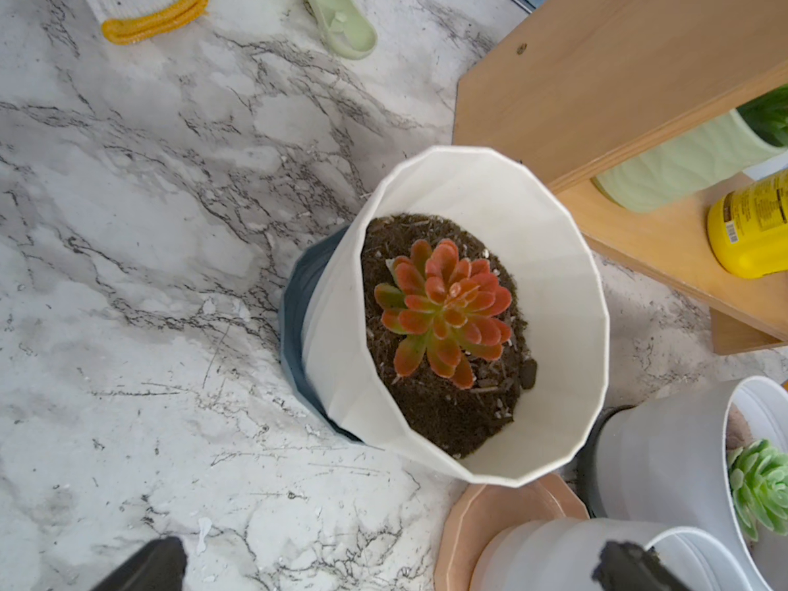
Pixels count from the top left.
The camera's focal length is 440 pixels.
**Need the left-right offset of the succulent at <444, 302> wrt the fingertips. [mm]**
right: 24

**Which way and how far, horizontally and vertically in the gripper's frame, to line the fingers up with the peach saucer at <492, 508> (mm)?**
right: 70; down: 164

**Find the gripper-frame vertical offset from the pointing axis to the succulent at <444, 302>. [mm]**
up: 2

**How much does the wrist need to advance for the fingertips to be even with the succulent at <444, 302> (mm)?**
116

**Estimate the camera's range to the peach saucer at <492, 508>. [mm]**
306

